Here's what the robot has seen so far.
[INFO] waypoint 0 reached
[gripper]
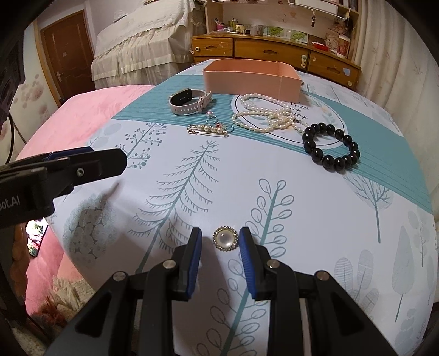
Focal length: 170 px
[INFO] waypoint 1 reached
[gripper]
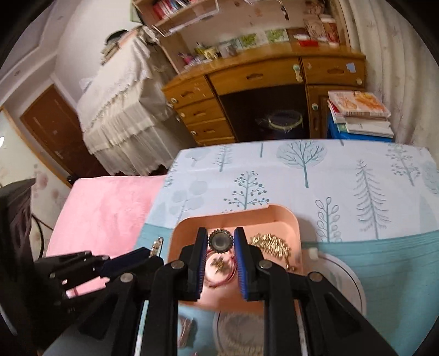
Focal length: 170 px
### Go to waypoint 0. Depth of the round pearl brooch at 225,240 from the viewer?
Approx. 127 mm

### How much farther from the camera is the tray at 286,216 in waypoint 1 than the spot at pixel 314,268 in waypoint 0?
94 mm

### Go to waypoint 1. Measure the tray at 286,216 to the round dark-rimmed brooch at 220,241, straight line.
Approx. 113 mm

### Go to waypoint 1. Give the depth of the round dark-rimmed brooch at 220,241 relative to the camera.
Approx. 127 mm

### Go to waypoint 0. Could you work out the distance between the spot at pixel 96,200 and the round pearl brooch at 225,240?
Approx. 153 mm

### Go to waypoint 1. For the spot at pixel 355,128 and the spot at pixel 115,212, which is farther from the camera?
The spot at pixel 115,212

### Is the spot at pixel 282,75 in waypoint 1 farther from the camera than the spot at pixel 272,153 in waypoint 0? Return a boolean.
True

